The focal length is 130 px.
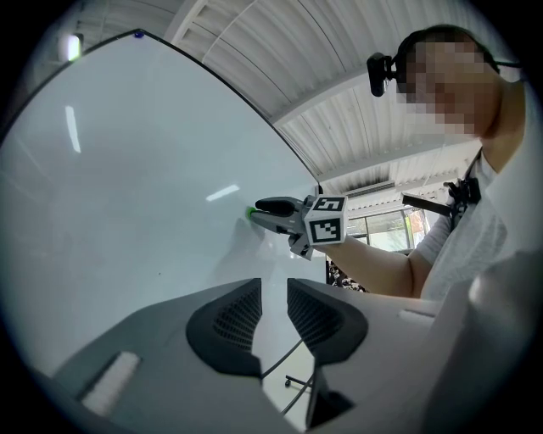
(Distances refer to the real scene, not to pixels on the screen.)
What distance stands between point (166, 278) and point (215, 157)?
0.845 feet

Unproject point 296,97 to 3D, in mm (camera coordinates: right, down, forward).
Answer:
(269, -1327, 1114)

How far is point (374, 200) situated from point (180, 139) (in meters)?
4.287

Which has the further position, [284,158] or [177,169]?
[284,158]

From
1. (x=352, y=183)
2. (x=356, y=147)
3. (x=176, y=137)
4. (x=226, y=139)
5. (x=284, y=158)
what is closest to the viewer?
(x=176, y=137)

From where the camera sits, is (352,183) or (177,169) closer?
(177,169)

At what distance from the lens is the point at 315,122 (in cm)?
140.1

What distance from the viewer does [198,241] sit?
208mm

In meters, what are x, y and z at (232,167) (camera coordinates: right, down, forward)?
(-0.099, -0.123, 0.301)

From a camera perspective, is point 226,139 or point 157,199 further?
point 226,139

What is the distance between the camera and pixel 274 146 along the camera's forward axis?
486mm

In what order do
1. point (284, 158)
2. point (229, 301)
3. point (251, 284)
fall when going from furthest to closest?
point (284, 158) → point (251, 284) → point (229, 301)

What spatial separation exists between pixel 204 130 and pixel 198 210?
0.631 feet

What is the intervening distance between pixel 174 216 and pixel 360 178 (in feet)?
10.914

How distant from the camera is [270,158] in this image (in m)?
0.441

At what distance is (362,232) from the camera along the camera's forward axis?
3.990m

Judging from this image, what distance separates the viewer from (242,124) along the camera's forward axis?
0.355m

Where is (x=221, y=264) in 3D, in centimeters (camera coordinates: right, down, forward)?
(-10.0, 9.7, 23.6)

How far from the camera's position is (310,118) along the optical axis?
1.344 m

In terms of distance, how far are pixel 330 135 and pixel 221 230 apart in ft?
6.660

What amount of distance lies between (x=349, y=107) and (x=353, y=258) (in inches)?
72.54

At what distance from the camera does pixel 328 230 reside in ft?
0.686

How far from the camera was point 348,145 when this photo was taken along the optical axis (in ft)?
5.664
